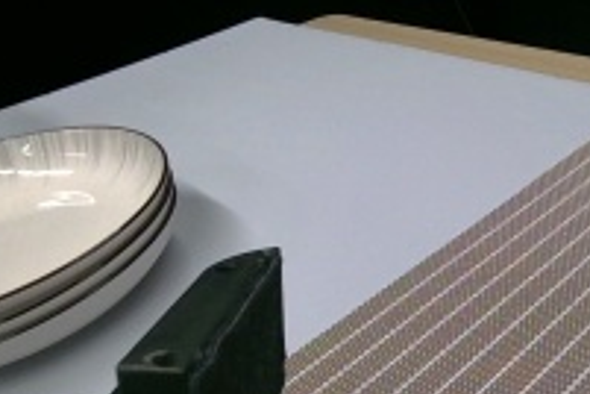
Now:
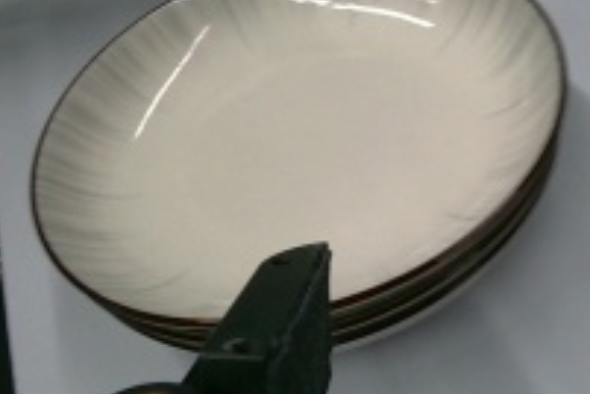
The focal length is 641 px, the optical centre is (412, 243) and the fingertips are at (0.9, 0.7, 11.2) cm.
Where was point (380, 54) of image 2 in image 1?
[68, 200]
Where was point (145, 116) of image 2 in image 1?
out of view
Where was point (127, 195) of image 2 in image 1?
out of view
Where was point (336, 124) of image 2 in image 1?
[31, 245]
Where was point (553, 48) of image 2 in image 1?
[163, 162]
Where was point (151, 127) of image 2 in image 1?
out of view
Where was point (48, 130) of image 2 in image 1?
out of view
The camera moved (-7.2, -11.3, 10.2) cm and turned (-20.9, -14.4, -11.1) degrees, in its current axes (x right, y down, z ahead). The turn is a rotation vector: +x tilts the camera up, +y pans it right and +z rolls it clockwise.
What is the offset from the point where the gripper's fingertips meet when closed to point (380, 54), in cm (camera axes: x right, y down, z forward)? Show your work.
Same point in image 1: (68, 200)
Lens distortion: small
With the camera's turn undone = (68, 200) rotated by (20.9, 14.4, 11.1) degrees = (267, -89)
Shift in y = -89 − 54 = -143 px
Pixels from centre = -89 − 243 = -332 px
Depth = (focal length × move down − pixels from centre × move ahead) / shift = (641 × (-11.3) − (-332) × 10.2) / (-143) = (-7243.3 − (-3386.4)) / (-143) = -3856.9 / (-143) = 27.0 cm
Right of the camera = (x − centre x) × depth / focal length = (380 − 412) × 27.0 / 641 = -1.3 cm
Down from the camera = (y − centre y) × depth / focal length = (54 − 243) × 27.0 / 641 = -8.0 cm
From the fingertips = (right, down, depth) − fingertips = (-1.3, -8.0, 27.0) − (0.9, 0.7, 11.2) = (-2.2, -8.7, 15.8) cm
Would closing now pinch that exact spot? no
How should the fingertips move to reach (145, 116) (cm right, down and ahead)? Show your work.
Same point in image 1: out of view, so can't triangulate
Depth by eye ≈ 25.7 cm
Right of the camera = (x − centre x) × depth / focal length = (145 − 412) × 25.7 / 641 = -10.7 cm
Down from the camera = (y − centre y) × depth / focal length = (116 − 243) × 25.7 / 641 = -5.1 cm
From the fingertips = (right, down, depth) − fingertips = (-10.7, -5.1, 25.7) − (0.9, 0.7, 11.2) = (-11.6, -5.8, 14.5) cm
Would closing now pinch that exact spot? no
